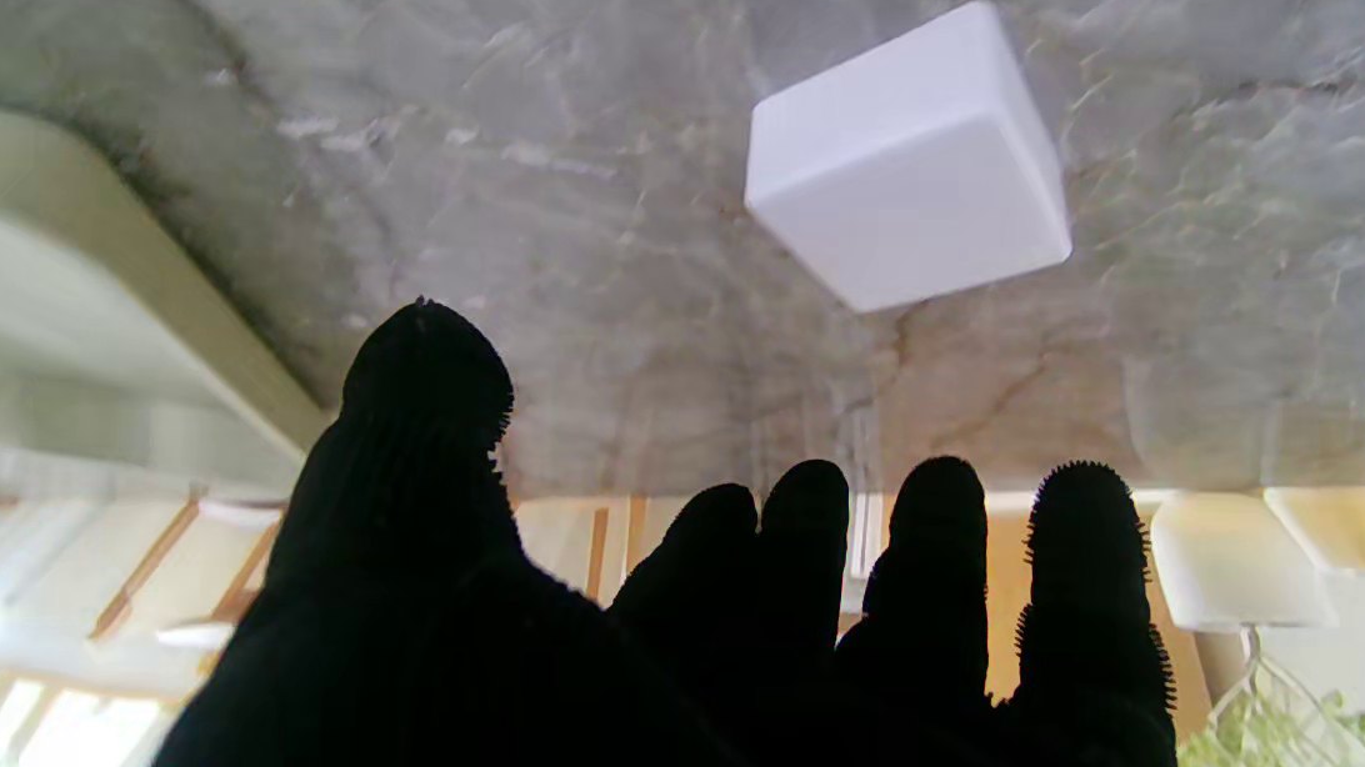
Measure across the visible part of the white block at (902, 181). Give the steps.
True span ~ 6.2 cm
Opposite edges: (853, 57), (948, 294)
Span in the image = sqrt((948 - 853)**2 + (294 - 57)**2) = 255 px
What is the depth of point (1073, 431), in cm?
32.9
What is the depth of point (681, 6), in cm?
14.4
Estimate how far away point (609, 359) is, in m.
0.303
